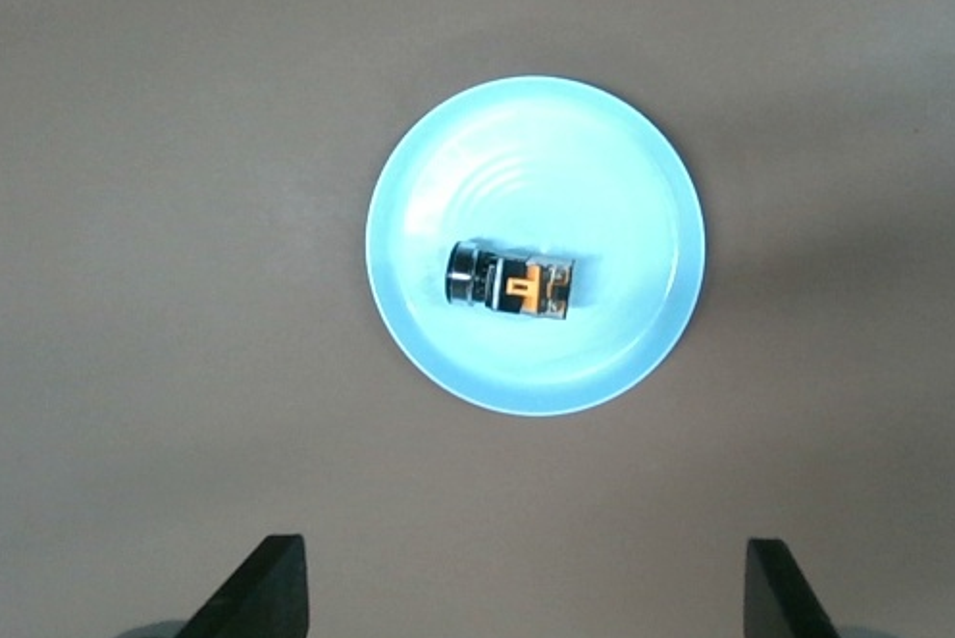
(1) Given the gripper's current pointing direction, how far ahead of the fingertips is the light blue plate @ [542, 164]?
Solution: about 0.26 m
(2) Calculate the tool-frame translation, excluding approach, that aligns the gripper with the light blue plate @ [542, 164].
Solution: 0.01 m left, 0.11 m up
